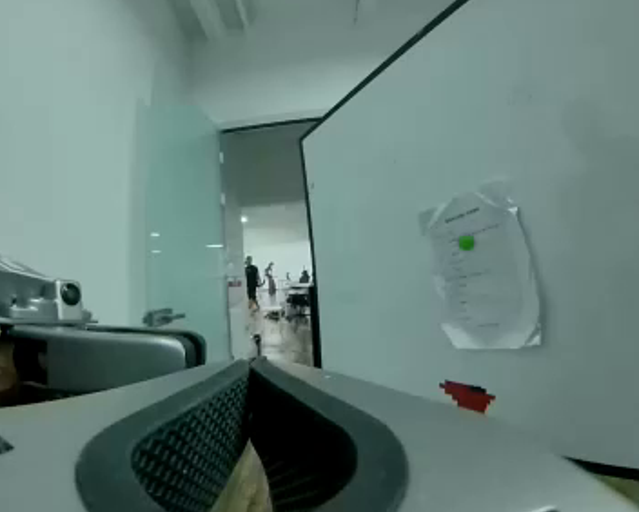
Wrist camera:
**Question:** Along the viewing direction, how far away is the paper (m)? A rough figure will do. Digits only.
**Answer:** 0.49

